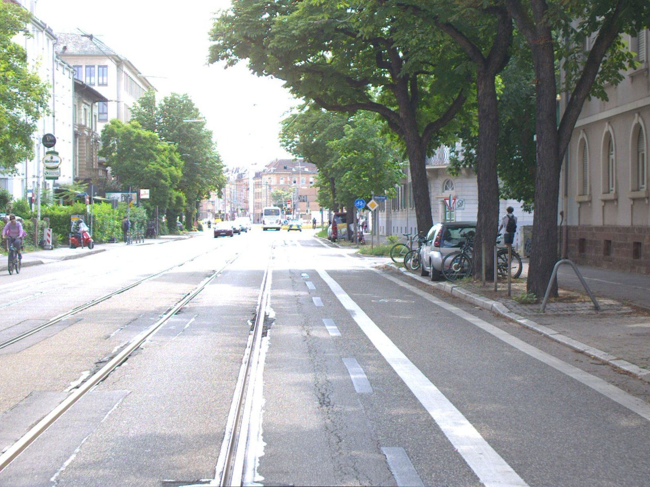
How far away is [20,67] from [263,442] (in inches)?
1677

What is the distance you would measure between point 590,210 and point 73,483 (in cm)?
3393

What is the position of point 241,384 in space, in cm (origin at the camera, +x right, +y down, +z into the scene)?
(-77, 129, 1278)

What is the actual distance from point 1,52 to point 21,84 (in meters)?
1.24

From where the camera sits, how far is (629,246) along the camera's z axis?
35.7 metres

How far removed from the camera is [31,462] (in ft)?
28.8

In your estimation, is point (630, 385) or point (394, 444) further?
point (630, 385)

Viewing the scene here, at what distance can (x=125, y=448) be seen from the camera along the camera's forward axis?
9.20m

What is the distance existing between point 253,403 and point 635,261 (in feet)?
81.6

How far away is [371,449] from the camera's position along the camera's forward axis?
9.36 meters

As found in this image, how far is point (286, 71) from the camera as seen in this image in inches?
1690

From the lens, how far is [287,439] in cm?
970

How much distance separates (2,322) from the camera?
1988cm

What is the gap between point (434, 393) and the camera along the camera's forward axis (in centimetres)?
1229

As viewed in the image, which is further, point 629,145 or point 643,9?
point 629,145

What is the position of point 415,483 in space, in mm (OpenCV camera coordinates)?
(526, 1394, 8127)

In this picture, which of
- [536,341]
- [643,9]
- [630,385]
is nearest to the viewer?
[630,385]

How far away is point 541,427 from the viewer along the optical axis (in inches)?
420

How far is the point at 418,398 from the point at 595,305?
1178cm

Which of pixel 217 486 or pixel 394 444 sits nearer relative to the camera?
pixel 217 486

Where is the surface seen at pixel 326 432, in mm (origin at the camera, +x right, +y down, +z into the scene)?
(6, 1367, 10149)

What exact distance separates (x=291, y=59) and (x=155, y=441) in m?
34.2

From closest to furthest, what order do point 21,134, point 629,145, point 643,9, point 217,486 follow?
point 217,486, point 643,9, point 629,145, point 21,134
